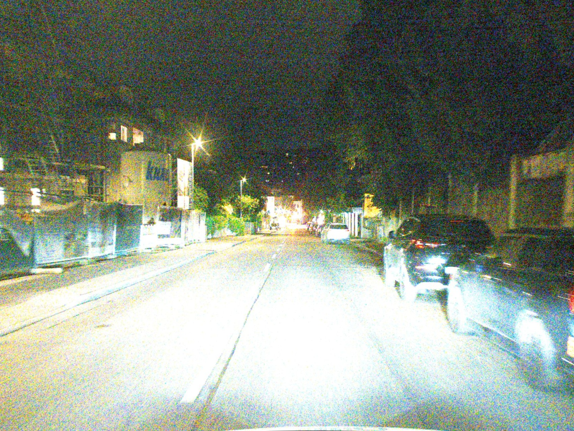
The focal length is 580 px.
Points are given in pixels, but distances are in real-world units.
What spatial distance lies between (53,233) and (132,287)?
350cm

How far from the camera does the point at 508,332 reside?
245 inches

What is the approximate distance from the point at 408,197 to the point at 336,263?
1272 centimetres

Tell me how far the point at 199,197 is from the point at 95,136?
30.7 ft

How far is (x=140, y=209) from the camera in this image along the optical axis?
81.2 ft

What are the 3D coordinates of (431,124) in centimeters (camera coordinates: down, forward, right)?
(-284, 1867, 469)

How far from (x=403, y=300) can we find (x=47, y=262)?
9.58m

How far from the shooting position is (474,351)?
669cm

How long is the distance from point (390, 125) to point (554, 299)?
20.2 metres

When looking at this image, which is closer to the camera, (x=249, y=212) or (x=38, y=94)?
(x=38, y=94)

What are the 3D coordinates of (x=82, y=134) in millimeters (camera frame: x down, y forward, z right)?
(-4366, 33213, -11530)

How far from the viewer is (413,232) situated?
11.0 meters

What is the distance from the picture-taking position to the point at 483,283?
685cm

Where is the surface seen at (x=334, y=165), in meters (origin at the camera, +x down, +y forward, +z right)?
(-5.93, 71.38, 5.83)

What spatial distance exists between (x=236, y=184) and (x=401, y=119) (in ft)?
162

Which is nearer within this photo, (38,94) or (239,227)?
(38,94)

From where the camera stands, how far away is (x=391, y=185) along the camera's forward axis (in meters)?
35.7

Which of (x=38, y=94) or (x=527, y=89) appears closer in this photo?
(x=527, y=89)

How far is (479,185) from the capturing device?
20252 millimetres

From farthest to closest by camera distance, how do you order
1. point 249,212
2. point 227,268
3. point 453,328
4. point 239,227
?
point 249,212, point 239,227, point 227,268, point 453,328

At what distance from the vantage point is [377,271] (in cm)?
1741

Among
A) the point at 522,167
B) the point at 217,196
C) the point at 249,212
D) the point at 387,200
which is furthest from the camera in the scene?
the point at 249,212

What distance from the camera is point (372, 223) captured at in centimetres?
4981
